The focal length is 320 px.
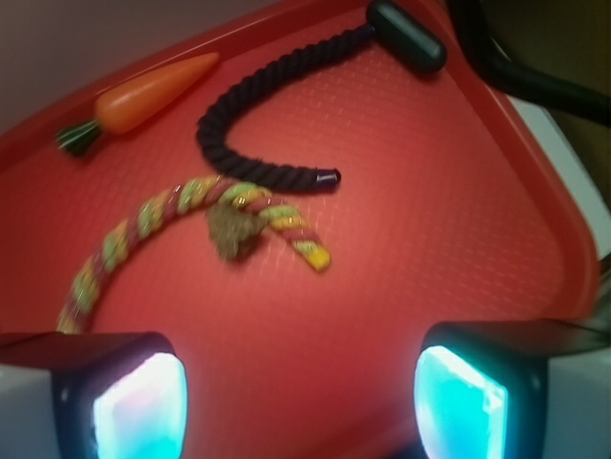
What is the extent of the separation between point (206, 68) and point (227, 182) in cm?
9.4

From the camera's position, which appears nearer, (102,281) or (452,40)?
(102,281)

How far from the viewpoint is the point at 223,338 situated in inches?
7.76

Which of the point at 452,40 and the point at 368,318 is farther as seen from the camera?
the point at 452,40

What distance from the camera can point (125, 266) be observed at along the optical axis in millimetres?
205

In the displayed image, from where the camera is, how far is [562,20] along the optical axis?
0.208 meters

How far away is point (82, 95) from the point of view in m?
0.218

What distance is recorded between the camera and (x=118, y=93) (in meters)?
0.212

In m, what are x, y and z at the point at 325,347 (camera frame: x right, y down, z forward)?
(0.013, 0.074, 0.198)

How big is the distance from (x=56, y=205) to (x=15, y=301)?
2.90 inches

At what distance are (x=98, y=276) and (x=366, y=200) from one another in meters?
0.184

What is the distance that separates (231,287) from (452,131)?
0.193m

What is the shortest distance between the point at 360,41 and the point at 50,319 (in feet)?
0.984

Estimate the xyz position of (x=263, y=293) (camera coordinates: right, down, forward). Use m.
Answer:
(-0.027, 0.042, 0.204)

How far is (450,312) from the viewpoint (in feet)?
0.674

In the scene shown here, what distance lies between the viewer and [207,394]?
19.0 cm

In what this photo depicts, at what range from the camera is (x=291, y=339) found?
0.651ft

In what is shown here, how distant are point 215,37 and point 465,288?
25.2 cm

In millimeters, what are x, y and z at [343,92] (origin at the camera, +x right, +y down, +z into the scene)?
(28, -102, 237)

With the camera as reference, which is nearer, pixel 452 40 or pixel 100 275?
pixel 100 275

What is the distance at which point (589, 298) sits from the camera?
201 millimetres
